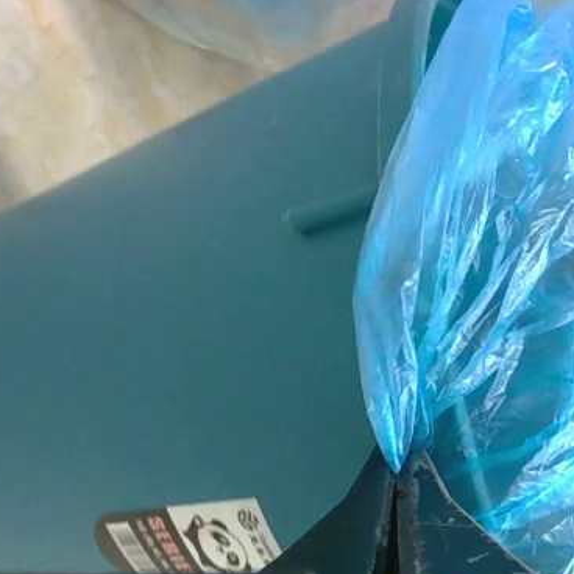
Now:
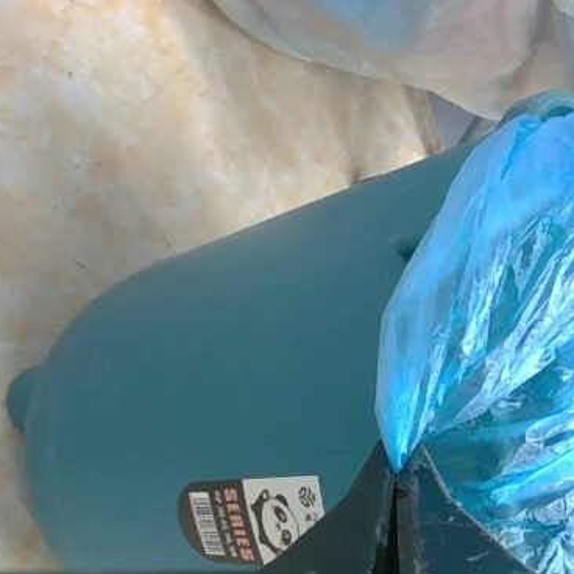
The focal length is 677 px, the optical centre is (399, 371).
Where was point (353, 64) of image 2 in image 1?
[254, 58]
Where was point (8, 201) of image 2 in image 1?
out of view
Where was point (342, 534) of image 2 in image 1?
on the gripper
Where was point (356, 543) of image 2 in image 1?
on the gripper
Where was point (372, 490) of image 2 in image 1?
on the gripper
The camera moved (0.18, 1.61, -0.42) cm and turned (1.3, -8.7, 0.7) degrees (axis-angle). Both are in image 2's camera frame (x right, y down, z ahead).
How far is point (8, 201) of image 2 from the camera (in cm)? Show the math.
In image 1: out of view, so can't triangulate
Estimated depth ~ 34.4 cm
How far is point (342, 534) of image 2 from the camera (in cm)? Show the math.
In image 1: it moves with the camera, so can't triangulate
Estimated depth ~ 9.4 cm
